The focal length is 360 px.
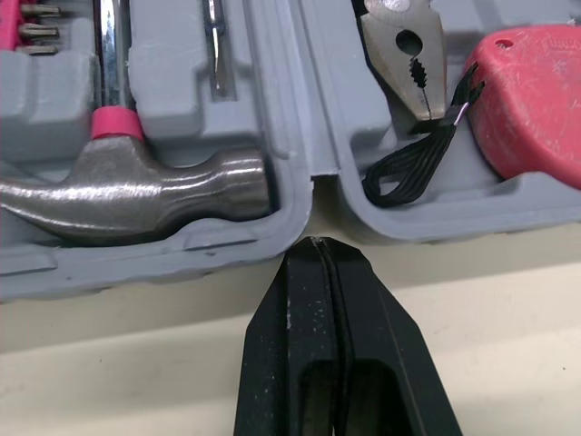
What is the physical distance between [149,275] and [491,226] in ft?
0.28

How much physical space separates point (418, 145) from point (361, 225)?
31mm

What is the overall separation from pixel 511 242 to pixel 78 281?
11.5cm

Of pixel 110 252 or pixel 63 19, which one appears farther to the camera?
pixel 63 19

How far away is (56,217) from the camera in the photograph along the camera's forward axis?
0.262ft

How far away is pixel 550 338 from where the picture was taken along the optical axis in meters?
0.10

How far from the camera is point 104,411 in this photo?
83 millimetres

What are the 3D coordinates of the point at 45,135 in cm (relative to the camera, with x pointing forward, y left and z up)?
(8.9, 6.1, 2.2)

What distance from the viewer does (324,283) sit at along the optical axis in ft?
0.24

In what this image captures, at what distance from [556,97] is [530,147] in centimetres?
1.9

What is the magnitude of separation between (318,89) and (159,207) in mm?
54

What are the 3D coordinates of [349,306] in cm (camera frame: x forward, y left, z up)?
(6.6, -1.1, -1.6)

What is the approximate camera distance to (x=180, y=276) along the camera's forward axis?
0.269ft

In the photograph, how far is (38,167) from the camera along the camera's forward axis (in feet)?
0.30

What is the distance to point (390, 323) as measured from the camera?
0.07 meters

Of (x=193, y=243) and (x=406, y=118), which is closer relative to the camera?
(x=193, y=243)

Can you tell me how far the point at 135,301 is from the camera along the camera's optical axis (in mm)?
91

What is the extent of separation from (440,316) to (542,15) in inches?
4.23

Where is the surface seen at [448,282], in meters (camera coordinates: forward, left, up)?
(0.099, -0.045, -0.017)

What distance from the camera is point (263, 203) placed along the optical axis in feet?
0.28

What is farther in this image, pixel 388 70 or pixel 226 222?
pixel 388 70
